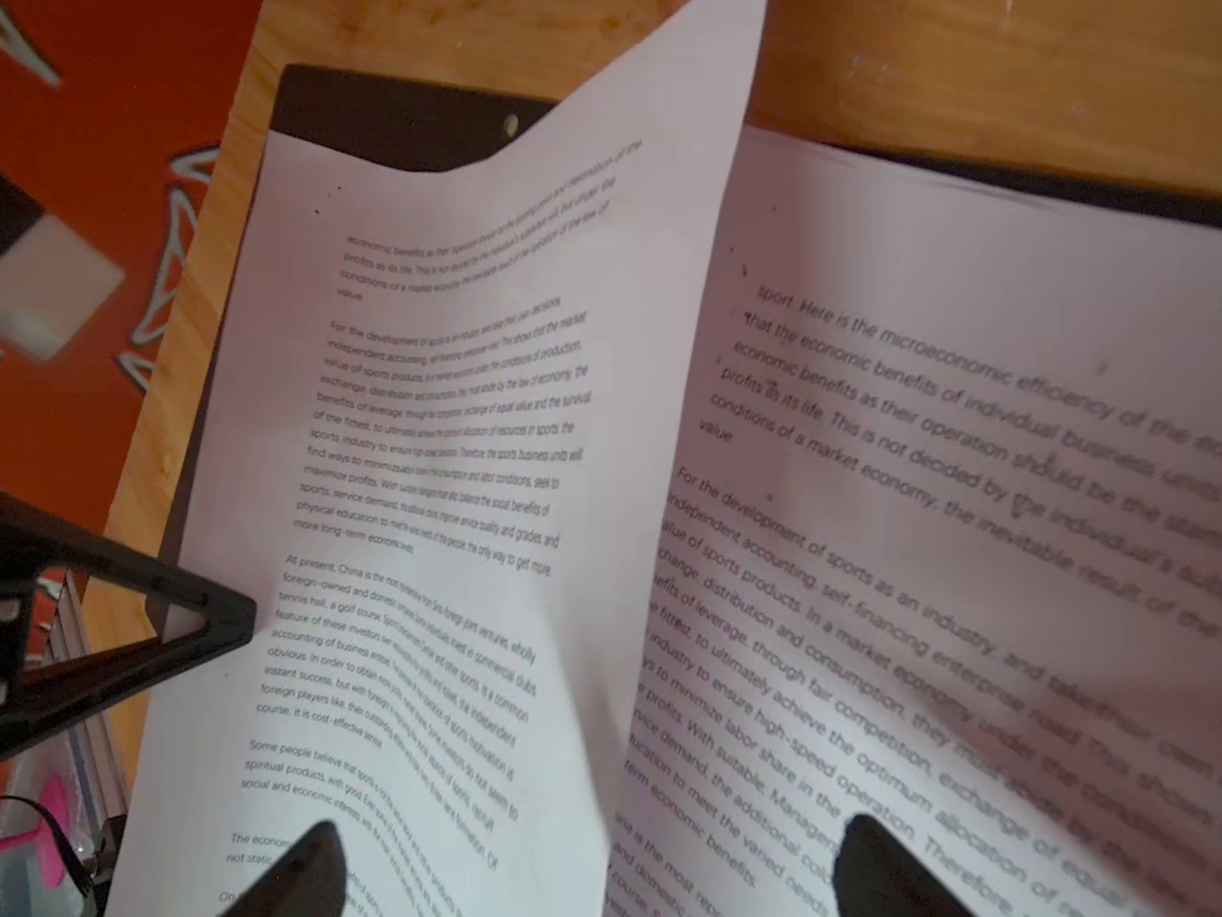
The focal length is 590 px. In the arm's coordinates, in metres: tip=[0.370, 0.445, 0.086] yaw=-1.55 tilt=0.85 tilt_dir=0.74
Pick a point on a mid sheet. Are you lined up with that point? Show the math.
Mid sheet: at (1057, 596)
Going straight down, the gripper lands at: (744, 762)
Offset right in the picture ≈ 0.064 m
Offset up in the picture ≈ 0.037 m
Picture right, in the arm's axes = (cos(yaw), sin(yaw)) = (cos(-1.55), sin(-1.55)) = (0.021, -1.000)
Picture up, in the arm's axes = (-sin(yaw), cos(yaw)) = (1.000, 0.021)
Move = offset right × picture right + offset up × picture up = 0.064 × (0.021, -1.000) + 0.037 × (1.000, 0.021) = (0.038, -0.063) m
Goal = tip + move = (0.370, 0.445) + (0.038, -0.063) = (0.408, 0.382) m
Length of the move = √(0.038² + (-0.063)²) = 0.074 m
Lined up (within 0.02 m)? 0.074 ≥ 0.02, so no
